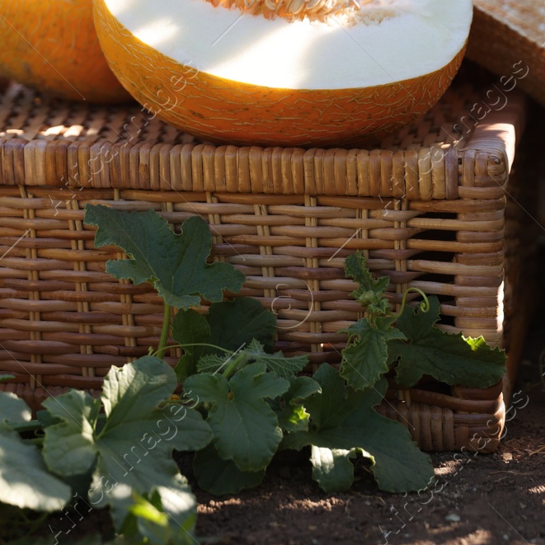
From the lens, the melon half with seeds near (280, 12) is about 92.9 cm away.
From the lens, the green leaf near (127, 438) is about 84.0 cm away.
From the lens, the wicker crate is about 90.7 cm away.
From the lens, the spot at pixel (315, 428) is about 87.9 cm away.
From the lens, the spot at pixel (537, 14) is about 98.9 cm away.
